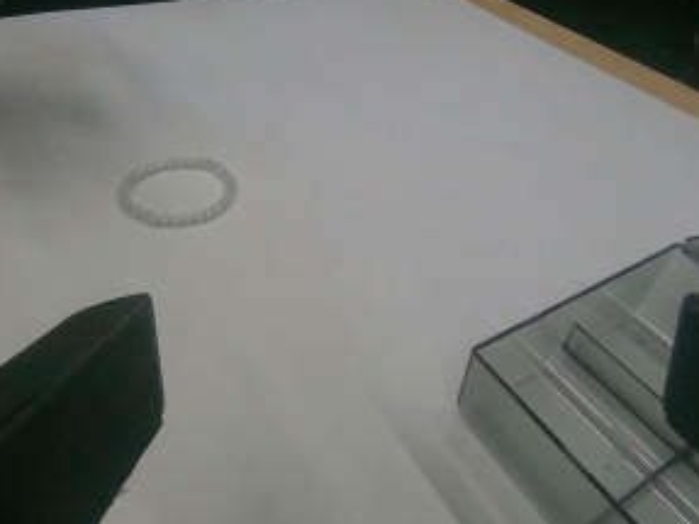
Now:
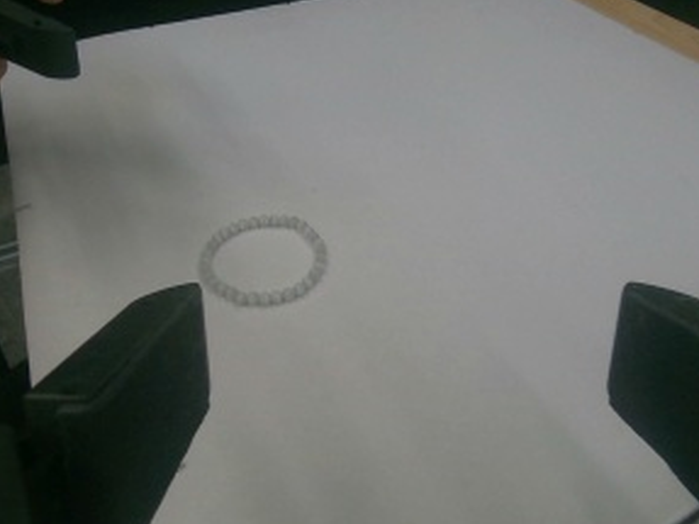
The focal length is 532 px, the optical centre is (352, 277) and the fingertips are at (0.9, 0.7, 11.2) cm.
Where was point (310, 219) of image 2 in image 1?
[224, 161]
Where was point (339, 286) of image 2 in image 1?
[246, 213]
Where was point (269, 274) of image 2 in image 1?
[182, 201]
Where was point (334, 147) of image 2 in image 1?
[251, 109]
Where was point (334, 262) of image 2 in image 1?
[243, 194]
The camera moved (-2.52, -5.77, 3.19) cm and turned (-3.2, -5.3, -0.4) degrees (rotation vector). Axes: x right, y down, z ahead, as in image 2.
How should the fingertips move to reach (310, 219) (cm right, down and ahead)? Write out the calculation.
Match in image 1: (224, 161)
Lens distortion: small
Without the rotation = (224, 161) rotated by (3.2, 5.3, 0.4) degrees = (275, 131)
Disparity in y = 131 − 219 = -88 px
Pixels from centre = 131 − 277 = -146 px
Depth = (focal length × move down − pixels from centre × move ahead) / disparity = (532 × (-5.77) − (-146) × 3.19) / (-88) = (-3069.64 − (-465.74)) / (-88) = -2603.9 / (-88) = 29.6 cm
Right of the camera = (x − centre x) × depth / focal length = (310 − 352) × 29.6 / 532 = -2.3 cm
Down from the camera = (y − centre y) × depth / focal length = (219 − 277) × 29.6 / 532 = -3.2 cm
From the fingertips = (right, down, depth) − fingertips = (-2.3, -3.2, 29.6) − (0.9, 0.7, 11.2) = (-3.2, -3.9, 18.4) cm
Would the fingertips close on that exact spot? no
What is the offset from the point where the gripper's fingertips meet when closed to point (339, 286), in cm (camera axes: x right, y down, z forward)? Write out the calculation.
Match in image 1: (246, 213)
Lens distortion: small
Without the rotation = (246, 213) rotated by (3.2, 5.3, 0.4) degrees = (296, 183)
Disparity in y = 183 − 286 = -103 px
Pixels from centre = 183 − 277 = -94 px
Depth = (focal length × move down − pixels from centre × move ahead) / disparity = (532 × (-5.77) − (-94) × 3.19) / (-103) = (-3069.64 − (-299.86)) / (-103) = -2769.78 / (-103) = 26.9 cm
Right of the camera = (x − centre x) × depth / focal length = (339 − 352) × 26.9 / 532 = -0.7 cm
Down from the camera = (y − centre y) × depth / focal length = (286 − 277) × 26.9 / 532 = 0.5 cm
From the fingertips = (right, down, depth) − fingertips = (-0.7, 0.5, 26.9) − (0.9, 0.7, 11.2) = (-1.6, -0.2, 15.7) cm
Would the fingertips close on that exact spot? no
